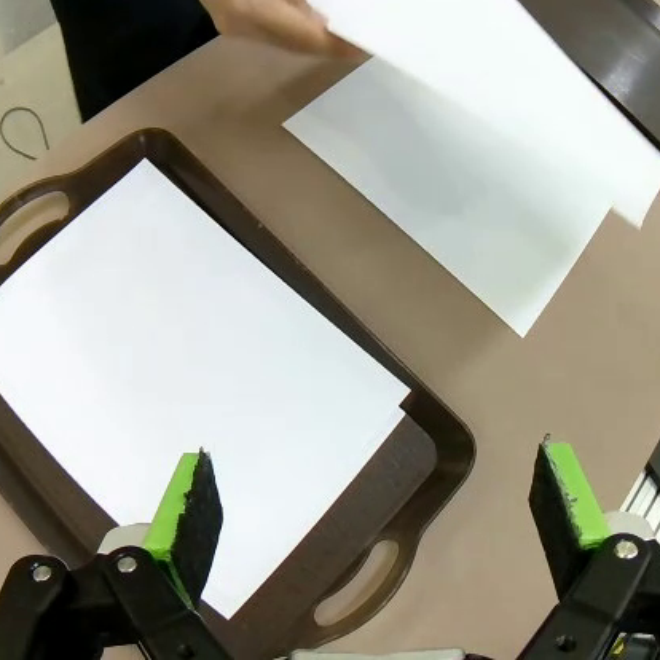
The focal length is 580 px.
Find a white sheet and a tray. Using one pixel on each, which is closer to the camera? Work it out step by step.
White sheet: at (410, 150), depth ≈ 54.5 cm
Tray: at (402, 488), depth ≈ 42.6 cm
Compare the depths: 42.6 < 54.5
Closer to the camera: tray
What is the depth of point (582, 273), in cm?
54.4
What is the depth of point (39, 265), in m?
0.417
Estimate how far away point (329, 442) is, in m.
0.425
